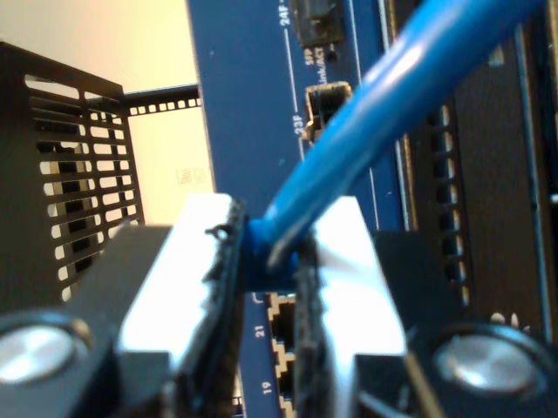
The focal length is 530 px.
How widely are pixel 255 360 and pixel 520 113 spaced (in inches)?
3.33

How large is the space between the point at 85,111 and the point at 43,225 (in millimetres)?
151

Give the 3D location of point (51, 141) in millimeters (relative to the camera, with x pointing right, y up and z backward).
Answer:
(-170, 48, -388)

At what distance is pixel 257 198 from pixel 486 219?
53 millimetres

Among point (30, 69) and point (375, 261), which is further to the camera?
point (30, 69)

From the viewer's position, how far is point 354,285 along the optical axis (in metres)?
0.077

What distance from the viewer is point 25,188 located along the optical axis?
0.340m

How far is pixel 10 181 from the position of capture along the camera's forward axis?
1.063 feet

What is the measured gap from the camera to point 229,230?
9.3 cm

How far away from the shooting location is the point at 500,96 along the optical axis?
115 millimetres

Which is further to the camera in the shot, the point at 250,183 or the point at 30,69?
the point at 30,69

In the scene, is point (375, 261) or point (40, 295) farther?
point (40, 295)

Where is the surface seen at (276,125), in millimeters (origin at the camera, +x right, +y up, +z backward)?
(-2, 20, -129)

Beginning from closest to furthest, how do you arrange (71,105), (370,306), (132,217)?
(370,306), (71,105), (132,217)

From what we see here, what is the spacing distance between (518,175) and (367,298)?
61 millimetres

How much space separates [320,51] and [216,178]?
40 mm

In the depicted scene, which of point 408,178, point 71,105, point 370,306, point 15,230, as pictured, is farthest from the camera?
point 71,105

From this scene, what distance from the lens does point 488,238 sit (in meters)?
0.117

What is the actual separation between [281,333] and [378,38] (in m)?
0.076

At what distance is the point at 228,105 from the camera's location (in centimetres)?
13.0

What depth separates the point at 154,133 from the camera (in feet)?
5.821

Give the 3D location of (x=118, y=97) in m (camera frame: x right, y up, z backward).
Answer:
(-0.182, 0.119, -0.582)

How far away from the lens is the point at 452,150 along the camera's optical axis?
117mm
